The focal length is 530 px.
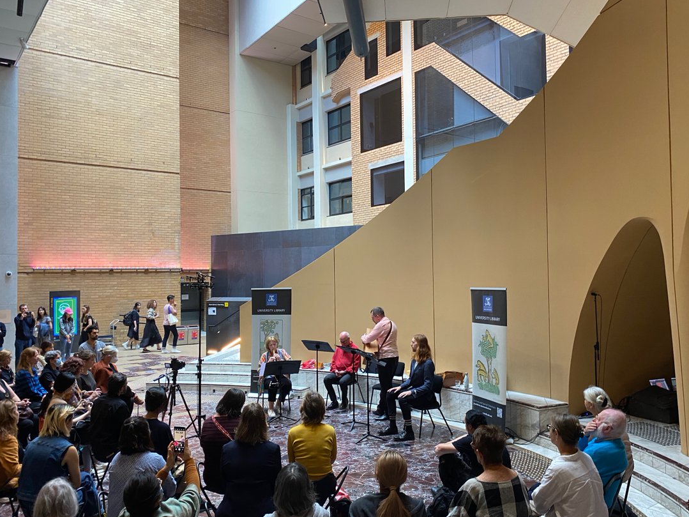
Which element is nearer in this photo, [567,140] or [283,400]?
[567,140]

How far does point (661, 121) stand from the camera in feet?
15.5

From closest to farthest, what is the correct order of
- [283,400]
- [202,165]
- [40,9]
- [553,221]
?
[553,221] → [283,400] → [40,9] → [202,165]

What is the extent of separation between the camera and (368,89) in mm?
16540

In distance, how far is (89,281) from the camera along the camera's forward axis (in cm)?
1489

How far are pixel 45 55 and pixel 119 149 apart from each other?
3.02 metres

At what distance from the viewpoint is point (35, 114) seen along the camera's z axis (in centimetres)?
1446

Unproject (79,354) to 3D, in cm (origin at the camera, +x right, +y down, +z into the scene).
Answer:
(-289, 104, 579)

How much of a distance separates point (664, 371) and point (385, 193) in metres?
10.5

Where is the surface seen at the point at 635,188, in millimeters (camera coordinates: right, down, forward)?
(2795, -668, 5071)

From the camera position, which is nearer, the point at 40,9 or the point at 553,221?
the point at 553,221

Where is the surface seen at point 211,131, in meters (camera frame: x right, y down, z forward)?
(-4.81, -4.60, 19.25)

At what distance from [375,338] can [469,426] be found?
3.57 m

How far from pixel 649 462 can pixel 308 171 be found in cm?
1620

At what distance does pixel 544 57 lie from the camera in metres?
11.4

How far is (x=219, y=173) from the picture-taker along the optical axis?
63.7 ft

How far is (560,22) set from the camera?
28.6 ft

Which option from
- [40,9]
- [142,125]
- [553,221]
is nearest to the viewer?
[553,221]

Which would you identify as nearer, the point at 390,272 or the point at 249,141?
the point at 390,272

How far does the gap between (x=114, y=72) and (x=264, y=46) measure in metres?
5.55

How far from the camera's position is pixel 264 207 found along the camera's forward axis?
19.9 metres

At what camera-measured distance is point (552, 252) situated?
6.20 metres

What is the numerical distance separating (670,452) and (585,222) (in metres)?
2.38
